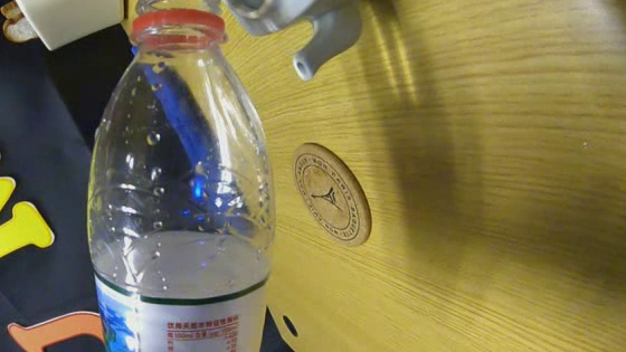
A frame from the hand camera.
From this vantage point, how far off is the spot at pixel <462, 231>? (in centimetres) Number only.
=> 20.9
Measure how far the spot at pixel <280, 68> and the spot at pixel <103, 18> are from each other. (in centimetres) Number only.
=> 31.4
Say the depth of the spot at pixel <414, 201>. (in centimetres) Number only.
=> 23.9
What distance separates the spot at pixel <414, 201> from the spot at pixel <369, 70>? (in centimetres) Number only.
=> 9.9
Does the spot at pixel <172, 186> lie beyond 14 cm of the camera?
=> no
